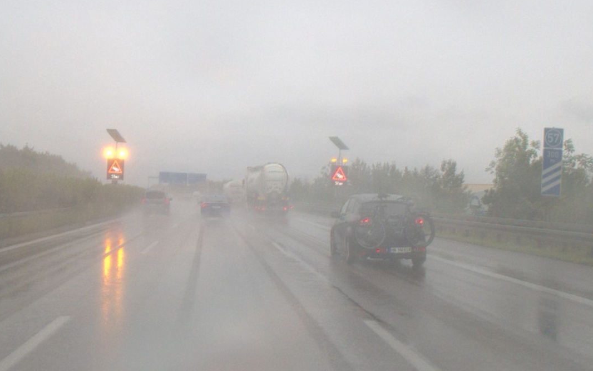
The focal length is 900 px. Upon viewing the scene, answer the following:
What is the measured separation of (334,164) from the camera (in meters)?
76.9

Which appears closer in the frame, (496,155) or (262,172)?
(496,155)

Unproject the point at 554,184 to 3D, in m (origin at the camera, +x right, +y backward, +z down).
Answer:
(8.59, -30.66, -0.03)

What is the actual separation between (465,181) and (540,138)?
2.80m

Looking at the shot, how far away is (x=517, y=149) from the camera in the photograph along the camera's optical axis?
30889 millimetres

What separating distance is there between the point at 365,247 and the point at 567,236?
1358 cm

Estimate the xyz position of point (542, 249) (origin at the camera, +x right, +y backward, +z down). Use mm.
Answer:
(8233, -30719, 2035)

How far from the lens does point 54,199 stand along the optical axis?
1438 inches

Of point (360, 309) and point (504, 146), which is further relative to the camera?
point (504, 146)

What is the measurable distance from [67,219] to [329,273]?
73.7 ft

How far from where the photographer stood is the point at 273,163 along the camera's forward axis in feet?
212

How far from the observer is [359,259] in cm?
1931

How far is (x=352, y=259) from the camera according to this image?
63.4 feet

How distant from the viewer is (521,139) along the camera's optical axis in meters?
30.9

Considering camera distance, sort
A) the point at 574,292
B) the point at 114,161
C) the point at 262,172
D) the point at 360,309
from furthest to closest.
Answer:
the point at 114,161, the point at 262,172, the point at 574,292, the point at 360,309

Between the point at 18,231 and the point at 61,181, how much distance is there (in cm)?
1064

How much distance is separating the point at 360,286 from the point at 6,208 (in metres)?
13.6

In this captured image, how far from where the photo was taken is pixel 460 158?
3127 centimetres

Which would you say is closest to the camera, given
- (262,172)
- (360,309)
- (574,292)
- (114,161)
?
(360,309)

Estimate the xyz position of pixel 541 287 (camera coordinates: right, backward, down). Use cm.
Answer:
(817, -3062, 325)

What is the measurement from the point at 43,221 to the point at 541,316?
58.6ft

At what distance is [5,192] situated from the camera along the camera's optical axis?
2893cm

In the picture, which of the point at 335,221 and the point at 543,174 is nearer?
the point at 335,221
